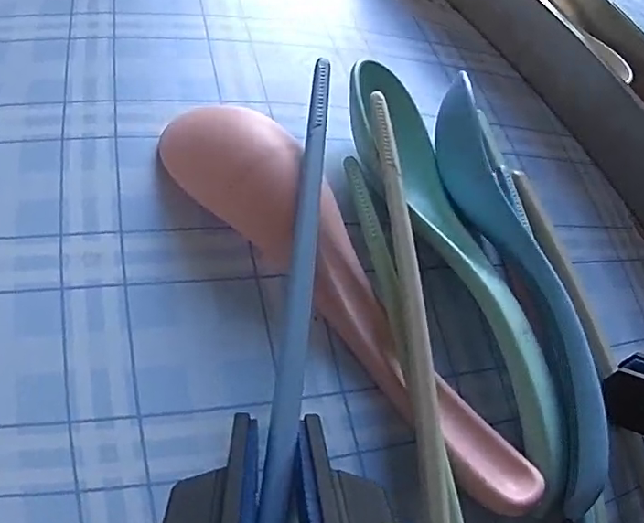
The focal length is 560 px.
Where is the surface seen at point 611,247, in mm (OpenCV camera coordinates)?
(120, -8, 213)

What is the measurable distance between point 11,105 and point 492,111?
0.613 ft

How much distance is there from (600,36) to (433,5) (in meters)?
0.109

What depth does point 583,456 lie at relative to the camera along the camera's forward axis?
0.128m

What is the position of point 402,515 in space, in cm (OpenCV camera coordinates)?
(2.1, 6.2, 12.8)

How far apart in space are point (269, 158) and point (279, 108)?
44mm

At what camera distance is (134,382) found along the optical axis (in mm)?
124

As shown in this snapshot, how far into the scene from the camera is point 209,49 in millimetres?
192

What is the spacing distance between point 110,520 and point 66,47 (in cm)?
15.3

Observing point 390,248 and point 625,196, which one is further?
point 625,196

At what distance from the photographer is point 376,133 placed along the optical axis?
0.535 ft

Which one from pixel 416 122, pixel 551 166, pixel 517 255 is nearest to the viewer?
pixel 517 255

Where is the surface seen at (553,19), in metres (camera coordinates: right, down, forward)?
(0.106, -0.110, 0.224)

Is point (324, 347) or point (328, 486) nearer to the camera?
point (328, 486)

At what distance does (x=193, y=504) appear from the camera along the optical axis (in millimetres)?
85

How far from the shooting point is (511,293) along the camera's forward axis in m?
0.160

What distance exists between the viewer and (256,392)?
0.133 metres

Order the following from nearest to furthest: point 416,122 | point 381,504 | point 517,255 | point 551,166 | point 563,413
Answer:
point 381,504 < point 563,413 < point 517,255 < point 416,122 < point 551,166

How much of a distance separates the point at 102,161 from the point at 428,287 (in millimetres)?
102

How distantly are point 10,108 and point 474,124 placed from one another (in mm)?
143

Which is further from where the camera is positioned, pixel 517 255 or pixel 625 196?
pixel 625 196

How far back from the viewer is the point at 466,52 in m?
0.251

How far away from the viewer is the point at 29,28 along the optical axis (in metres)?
0.171
